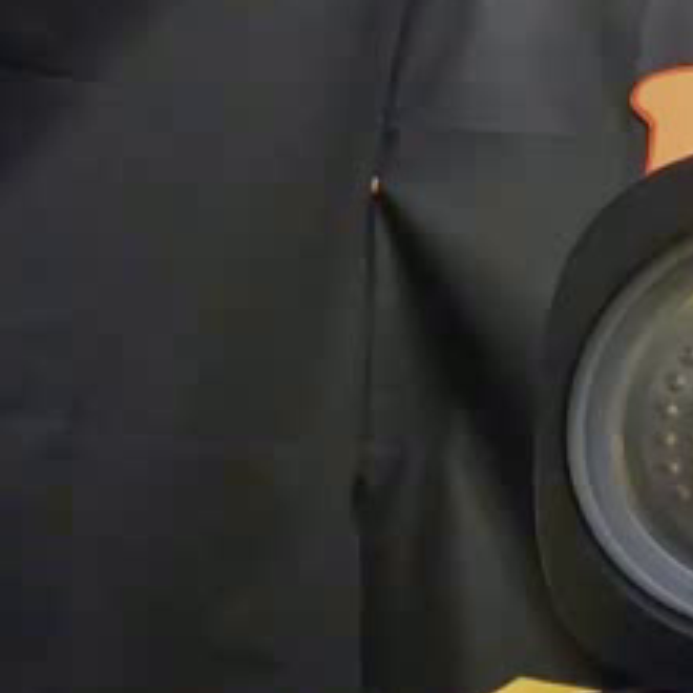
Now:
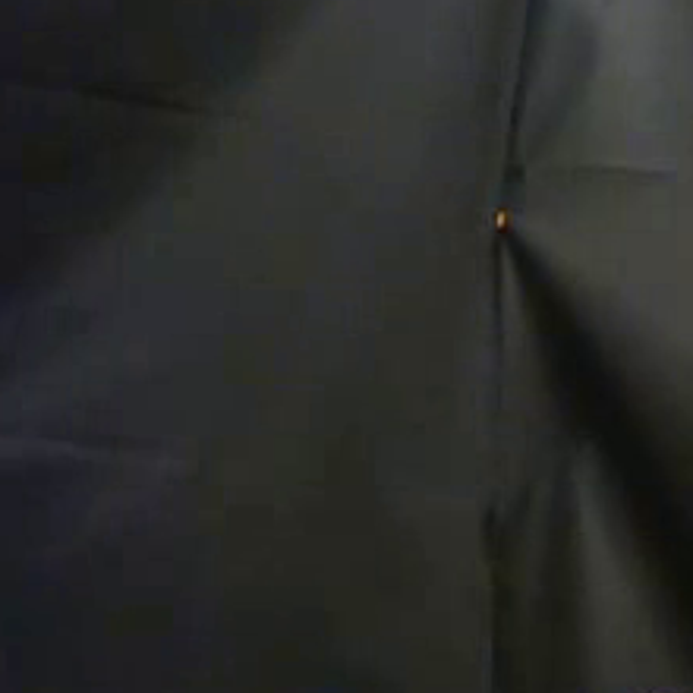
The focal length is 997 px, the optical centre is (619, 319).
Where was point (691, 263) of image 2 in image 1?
[561, 225]
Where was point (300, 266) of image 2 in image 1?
[169, 230]
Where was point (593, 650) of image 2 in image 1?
[466, 621]
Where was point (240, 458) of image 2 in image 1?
[107, 422]
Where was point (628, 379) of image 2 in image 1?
[495, 345]
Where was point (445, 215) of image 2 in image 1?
[319, 181]
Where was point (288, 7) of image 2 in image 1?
out of view
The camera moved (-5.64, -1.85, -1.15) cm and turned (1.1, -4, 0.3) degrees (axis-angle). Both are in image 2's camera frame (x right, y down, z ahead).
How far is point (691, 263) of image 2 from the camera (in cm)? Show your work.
In image 1: (561, 225)
Lens distortion: too large to triangulate
Depth ≈ 91.7 cm
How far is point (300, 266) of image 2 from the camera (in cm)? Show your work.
In image 1: (169, 230)
Lens distortion: too large to triangulate
Depth ≈ 86.0 cm
